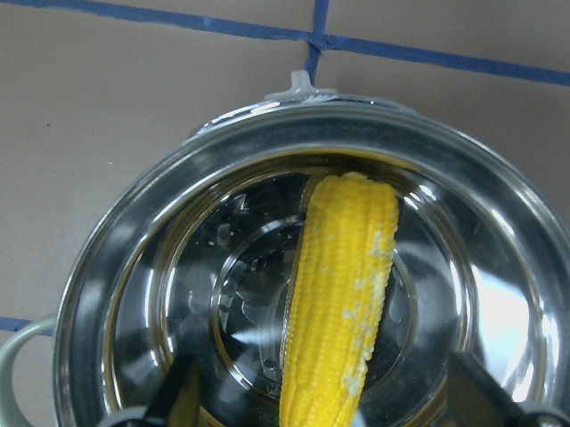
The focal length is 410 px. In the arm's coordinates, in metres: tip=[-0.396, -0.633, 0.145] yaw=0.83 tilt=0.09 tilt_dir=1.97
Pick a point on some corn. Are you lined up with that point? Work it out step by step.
Corn: pixel (347, 244)
Going straight down, the gripper lands at: (307, 317)
Offset right in the image ≈ 0.022 m
Offset up in the image ≈ 0.040 m
Image right, in the arm's axes = (cos(yaw), sin(yaw)) = (cos(0.83), sin(0.83)) = (0.675, 0.738)
Image up, in the arm's axes = (-sin(yaw), cos(yaw)) = (-0.738, 0.675)
Move = offset right · image right + offset up · image up = 0.022 · (0.675, 0.738) + 0.040 · (-0.738, 0.675) = (-0.015, 0.043) m
Target = tip + move = (-0.396, -0.633) + (-0.015, 0.043) = (-0.411, -0.590) m
Length of the move = √((-0.015)² + 0.043²) = 0.046 m
Lined up (within 0.02 m)? 0.046 ≥ 0.02, so no
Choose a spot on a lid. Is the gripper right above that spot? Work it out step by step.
Lid: pixel (183, 270)
Going straight down, the gripper lands at: (307, 317)
Offset right in the image ≈ -0.073 m
Offset up in the image ≈ 0.022 m
Image right, in the arm's axes = (cos(yaw), sin(yaw)) = (cos(0.83), sin(0.83)) = (0.675, 0.738)
Image up, in the arm's axes = (-sin(yaw), cos(yaw)) = (-0.738, 0.675)
Move = offset right · image right + offset up · image up = -0.073 · (0.675, 0.738) + 0.022 · (-0.738, 0.675) = (-0.066, -0.039) m
Target = tip + move = (-0.396, -0.633) + (-0.066, -0.039) = (-0.462, -0.672) m
Length of the move = √((-0.066)² + (-0.039)²) = 0.077 m
Lined up (within 0.02 m)? 0.077 ≥ 0.02, so no
